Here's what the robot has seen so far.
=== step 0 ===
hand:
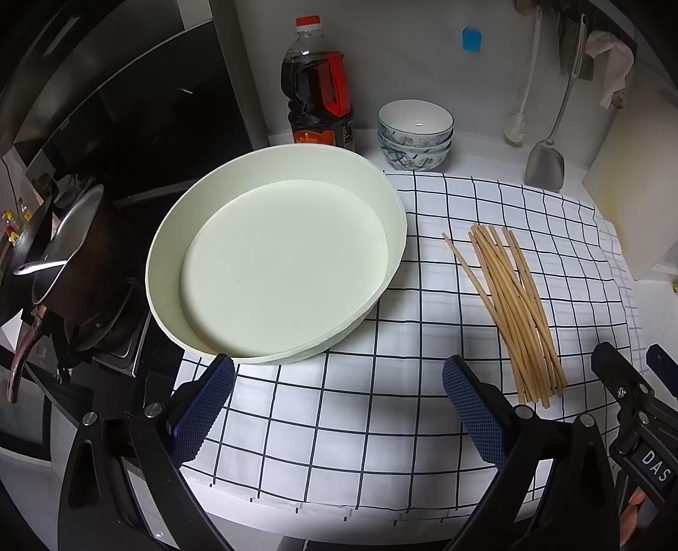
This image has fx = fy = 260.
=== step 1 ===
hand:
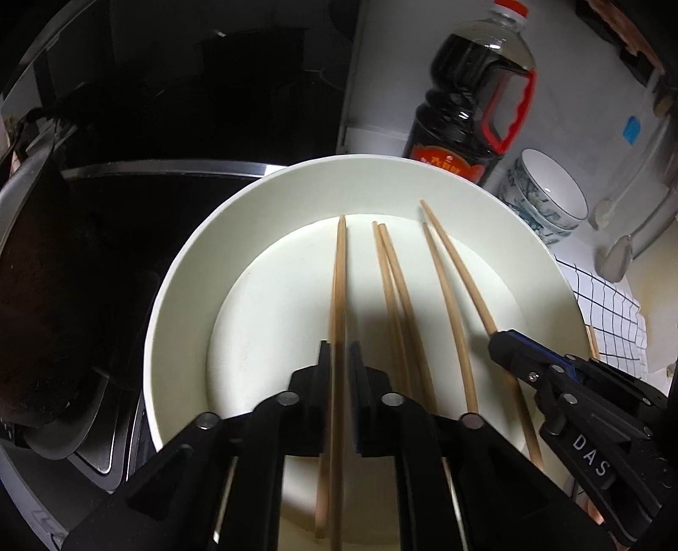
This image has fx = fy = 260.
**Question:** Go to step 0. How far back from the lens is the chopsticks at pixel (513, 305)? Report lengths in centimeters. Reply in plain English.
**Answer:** Its depth is about 25.6 cm.

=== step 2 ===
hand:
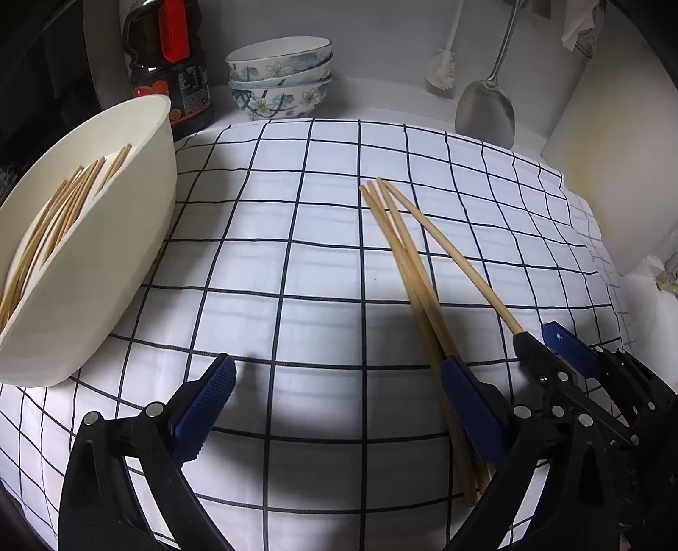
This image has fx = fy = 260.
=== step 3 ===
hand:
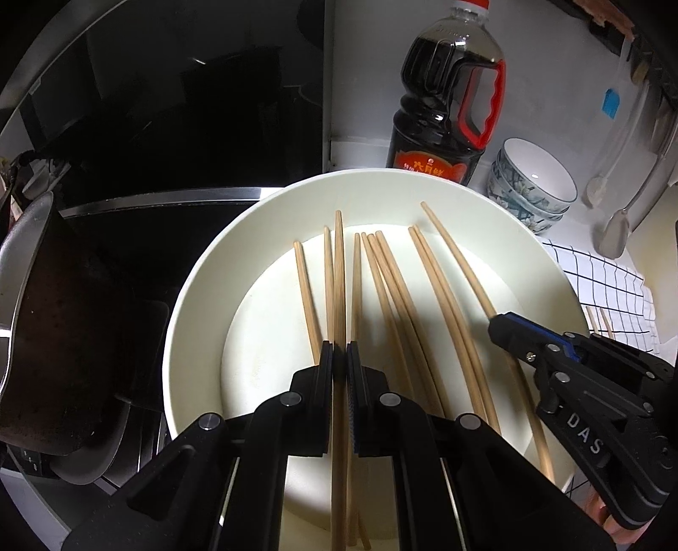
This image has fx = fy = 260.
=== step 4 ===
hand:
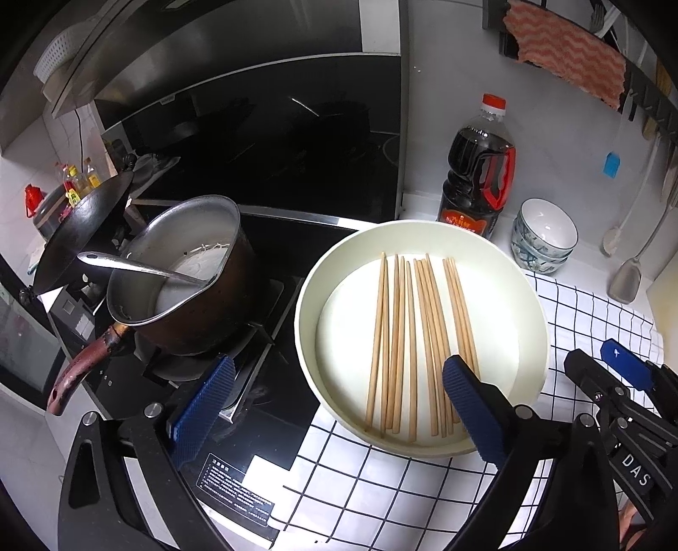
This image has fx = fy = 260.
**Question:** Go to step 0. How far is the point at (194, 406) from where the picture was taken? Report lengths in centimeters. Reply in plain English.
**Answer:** Its depth is about 7.0 cm.

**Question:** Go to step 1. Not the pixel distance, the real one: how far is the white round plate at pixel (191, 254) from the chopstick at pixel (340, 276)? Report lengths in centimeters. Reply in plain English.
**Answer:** Roughly 10.3 cm in a straight line.

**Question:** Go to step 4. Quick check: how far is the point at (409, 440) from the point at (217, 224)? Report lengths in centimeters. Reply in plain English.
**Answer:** It comes to 34.9 cm.

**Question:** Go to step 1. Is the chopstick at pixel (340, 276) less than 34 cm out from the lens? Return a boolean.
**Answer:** true

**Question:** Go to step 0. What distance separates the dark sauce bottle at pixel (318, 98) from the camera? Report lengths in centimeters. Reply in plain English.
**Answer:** The depth is 28.7 cm.

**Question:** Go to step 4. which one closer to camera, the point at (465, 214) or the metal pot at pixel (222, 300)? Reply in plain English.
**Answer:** The metal pot at pixel (222, 300), it seems.

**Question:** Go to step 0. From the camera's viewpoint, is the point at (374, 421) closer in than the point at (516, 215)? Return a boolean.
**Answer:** true

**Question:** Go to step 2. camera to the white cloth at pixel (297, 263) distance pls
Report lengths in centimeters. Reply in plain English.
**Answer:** 15.8 cm from the camera.

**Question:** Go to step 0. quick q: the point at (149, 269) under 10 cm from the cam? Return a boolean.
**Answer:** false

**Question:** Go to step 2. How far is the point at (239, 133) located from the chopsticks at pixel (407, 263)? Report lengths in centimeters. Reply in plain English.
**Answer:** 20.5 cm

